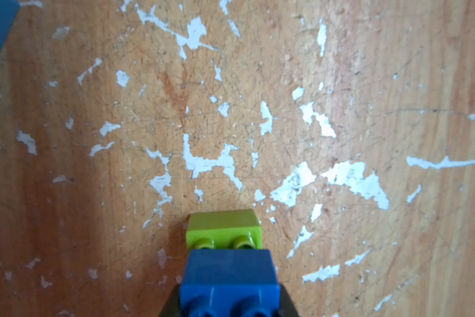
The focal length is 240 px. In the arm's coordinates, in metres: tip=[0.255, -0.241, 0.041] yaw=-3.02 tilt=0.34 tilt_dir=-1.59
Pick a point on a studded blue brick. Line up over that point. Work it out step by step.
Studded blue brick: pixel (230, 276)
Spot straight below the gripper: (229, 297)
Gap right in the image ≈ 0.000 m
Gap up in the image ≈ 0.017 m
Image right, in the arm's axes = (cos(yaw), sin(yaw)) = (cos(-3.02), sin(-3.02)) = (-0.993, -0.121)
Image up, in the arm's axes = (-sin(yaw), cos(yaw)) = (0.121, -0.993)
Move = gap right * image right + gap up * image up = 0.000 * (-0.993, -0.121) + 0.017 * (0.121, -0.993) = (0.002, -0.017) m
New position = tip + move = (0.255, -0.241) + (0.002, -0.017) = (0.257, -0.258) m
Distance to move = sqrt(0.002^2 + (-0.017)^2) = 0.017 m
Lined up before moving (within 0.02 m)? 0.017 < 0.02, so yes
